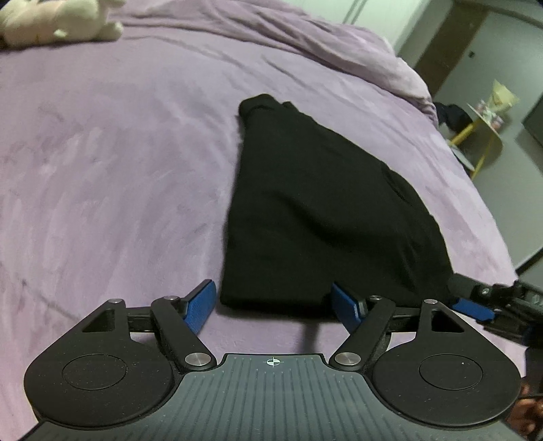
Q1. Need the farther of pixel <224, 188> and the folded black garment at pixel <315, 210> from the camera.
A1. Pixel <224, 188>

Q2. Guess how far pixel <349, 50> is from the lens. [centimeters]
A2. About 71.1 cm

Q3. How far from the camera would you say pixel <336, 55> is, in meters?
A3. About 0.713 m

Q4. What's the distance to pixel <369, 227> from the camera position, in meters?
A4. About 0.198 m

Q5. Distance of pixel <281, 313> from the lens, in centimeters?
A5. About 16.5 cm

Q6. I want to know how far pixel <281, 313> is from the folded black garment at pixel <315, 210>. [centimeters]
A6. About 7.9 cm

